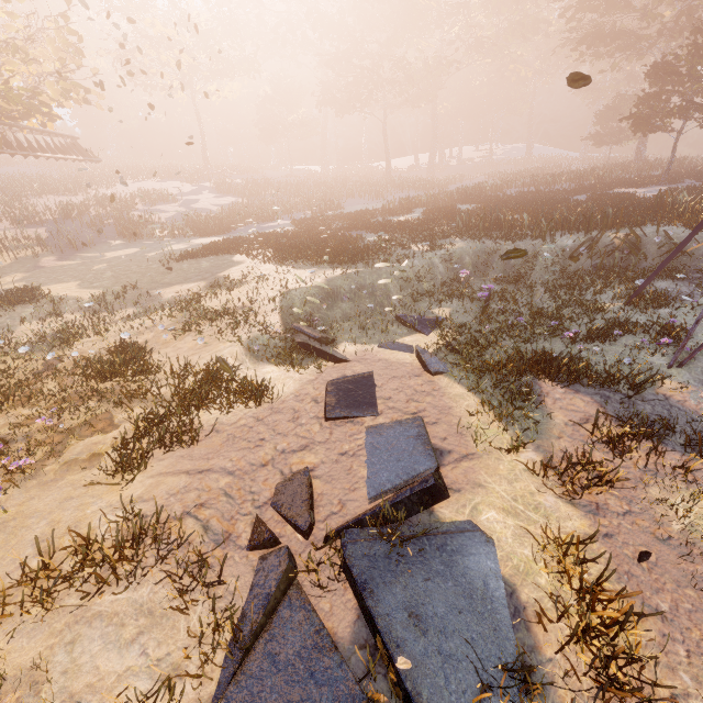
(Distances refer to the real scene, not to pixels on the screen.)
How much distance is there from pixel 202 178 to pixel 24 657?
53695 mm

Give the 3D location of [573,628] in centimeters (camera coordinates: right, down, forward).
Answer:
(203, 253, 320)

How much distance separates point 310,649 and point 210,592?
156cm

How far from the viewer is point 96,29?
77.4 m

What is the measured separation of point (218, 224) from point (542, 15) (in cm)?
5107

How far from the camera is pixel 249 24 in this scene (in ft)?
153

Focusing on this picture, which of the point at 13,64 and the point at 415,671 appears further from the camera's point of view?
the point at 13,64

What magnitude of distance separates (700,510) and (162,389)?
31.6ft

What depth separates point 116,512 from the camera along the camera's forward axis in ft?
16.6

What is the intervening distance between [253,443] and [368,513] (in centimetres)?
276

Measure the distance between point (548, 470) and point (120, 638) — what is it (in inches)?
224

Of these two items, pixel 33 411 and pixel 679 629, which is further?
pixel 33 411

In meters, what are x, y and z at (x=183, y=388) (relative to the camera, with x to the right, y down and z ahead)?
(-3.91, 0.86, 8.21)

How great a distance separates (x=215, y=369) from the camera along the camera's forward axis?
28.1 ft

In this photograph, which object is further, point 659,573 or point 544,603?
point 659,573

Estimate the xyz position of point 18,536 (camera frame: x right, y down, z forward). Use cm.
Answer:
(-462, 256, 487)

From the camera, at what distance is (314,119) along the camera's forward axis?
55.6 metres

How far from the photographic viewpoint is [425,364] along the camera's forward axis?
8.12 meters

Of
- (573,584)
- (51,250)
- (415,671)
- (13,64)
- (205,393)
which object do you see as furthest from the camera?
(51,250)

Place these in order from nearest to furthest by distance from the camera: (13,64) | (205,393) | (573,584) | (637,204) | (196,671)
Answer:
(196,671)
(573,584)
(205,393)
(637,204)
(13,64)

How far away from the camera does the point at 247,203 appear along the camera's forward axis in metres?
38.4

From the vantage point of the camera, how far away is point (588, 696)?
3.10 meters

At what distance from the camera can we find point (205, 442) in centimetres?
672
